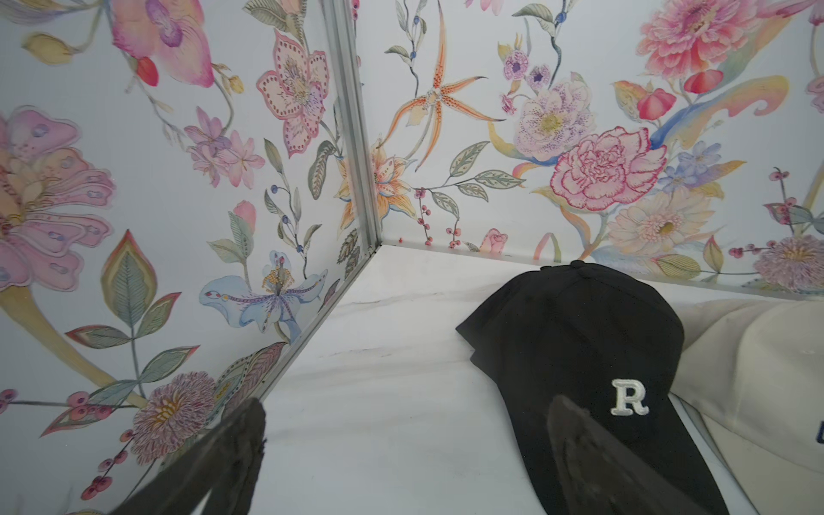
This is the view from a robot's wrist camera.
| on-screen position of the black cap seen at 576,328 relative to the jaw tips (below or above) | Above. |
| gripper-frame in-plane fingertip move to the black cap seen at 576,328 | 156 mm right, 93 mm down. |
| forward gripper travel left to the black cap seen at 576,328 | 147 mm. |
